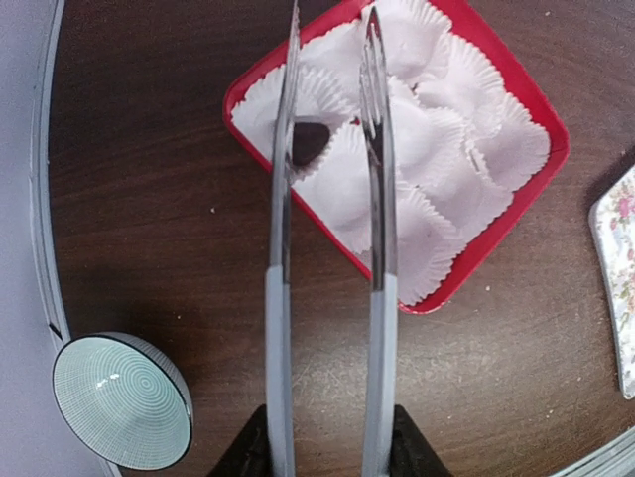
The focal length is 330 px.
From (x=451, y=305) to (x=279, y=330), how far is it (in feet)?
0.72

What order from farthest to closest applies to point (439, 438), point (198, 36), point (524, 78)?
1. point (439, 438)
2. point (198, 36)
3. point (524, 78)

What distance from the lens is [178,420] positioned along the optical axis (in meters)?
0.21

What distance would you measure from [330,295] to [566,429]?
35.2cm

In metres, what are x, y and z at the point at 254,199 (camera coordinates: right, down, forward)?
(-0.052, -0.036, 0.236)

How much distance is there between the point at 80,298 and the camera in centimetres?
22.7

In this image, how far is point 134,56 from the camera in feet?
0.70

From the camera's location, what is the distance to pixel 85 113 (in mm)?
212

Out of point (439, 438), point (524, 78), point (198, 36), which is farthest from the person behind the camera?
point (439, 438)

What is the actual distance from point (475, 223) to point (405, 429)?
0.19 metres

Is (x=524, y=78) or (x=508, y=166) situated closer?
(x=524, y=78)

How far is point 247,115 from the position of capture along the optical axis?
202 millimetres

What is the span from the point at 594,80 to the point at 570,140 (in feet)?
0.33

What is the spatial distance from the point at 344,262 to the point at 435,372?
4.98 inches

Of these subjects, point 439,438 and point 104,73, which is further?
point 439,438

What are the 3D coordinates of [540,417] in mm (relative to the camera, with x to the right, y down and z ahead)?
(239, 189, 289)

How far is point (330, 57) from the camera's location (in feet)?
0.66

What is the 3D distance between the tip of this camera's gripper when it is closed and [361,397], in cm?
18.4

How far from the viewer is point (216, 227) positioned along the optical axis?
235mm

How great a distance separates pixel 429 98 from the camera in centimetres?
21.8

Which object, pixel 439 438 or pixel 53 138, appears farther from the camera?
pixel 439 438

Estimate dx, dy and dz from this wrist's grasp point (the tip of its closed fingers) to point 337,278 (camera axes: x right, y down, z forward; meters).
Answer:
(0.007, -0.031, 0.155)

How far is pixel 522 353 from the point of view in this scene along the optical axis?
27.5 centimetres

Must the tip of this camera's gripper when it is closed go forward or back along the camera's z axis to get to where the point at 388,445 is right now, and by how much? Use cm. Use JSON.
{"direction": "back", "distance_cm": 2.4}

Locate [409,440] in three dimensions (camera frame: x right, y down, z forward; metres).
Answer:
(0.020, 0.047, 0.071)

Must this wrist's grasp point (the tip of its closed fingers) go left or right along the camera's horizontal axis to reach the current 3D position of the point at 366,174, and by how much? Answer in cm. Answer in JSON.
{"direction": "right", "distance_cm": 2.7}

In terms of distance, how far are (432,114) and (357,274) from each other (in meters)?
0.13
